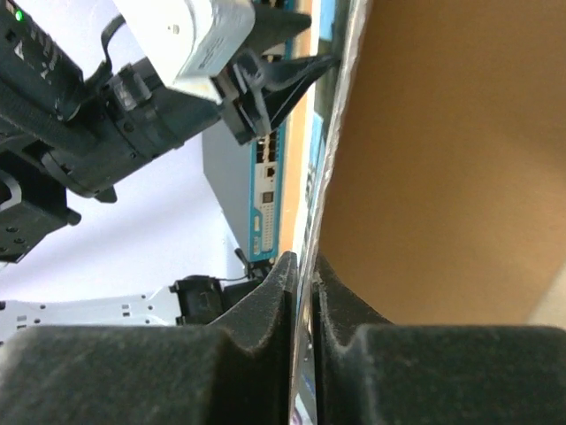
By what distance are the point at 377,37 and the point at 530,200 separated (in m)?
0.149

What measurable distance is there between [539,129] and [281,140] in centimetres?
32.0

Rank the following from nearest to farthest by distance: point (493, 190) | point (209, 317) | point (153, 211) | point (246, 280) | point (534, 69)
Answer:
point (534, 69), point (493, 190), point (209, 317), point (246, 280), point (153, 211)

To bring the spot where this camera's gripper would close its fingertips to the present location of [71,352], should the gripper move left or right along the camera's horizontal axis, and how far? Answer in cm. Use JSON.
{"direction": "left", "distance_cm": 2.6}

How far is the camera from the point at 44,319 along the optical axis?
0.448 metres

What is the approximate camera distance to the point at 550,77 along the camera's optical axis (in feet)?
0.512

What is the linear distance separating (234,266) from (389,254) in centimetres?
60.6

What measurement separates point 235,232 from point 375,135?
358 millimetres

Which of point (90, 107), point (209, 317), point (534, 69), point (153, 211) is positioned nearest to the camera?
point (534, 69)

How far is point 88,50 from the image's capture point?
1.982 feet

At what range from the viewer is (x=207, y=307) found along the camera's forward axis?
0.534 m

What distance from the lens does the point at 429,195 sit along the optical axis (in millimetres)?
235

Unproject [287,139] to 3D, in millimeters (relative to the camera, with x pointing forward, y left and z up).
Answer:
(450, -6, 85)

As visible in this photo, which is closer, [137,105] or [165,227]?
[137,105]

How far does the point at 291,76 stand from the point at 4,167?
179 mm

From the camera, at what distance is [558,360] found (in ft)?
0.100

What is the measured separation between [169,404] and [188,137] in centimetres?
24.4

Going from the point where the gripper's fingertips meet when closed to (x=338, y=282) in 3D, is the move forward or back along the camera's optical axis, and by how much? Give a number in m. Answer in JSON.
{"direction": "back", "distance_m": 0.041}

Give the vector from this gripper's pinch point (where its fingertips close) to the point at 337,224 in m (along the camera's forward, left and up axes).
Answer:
(0.197, -0.042, 0.007)

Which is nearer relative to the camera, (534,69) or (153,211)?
(534,69)

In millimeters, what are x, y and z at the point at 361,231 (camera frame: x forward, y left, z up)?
(312, -64, -16)

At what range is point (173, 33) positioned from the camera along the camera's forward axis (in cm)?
16.5

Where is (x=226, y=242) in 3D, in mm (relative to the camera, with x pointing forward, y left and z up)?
(878, 126, -67)

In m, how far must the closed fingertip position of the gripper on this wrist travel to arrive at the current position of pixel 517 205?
0.113

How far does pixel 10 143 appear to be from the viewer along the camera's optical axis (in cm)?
22.0

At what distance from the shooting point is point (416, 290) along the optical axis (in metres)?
0.261
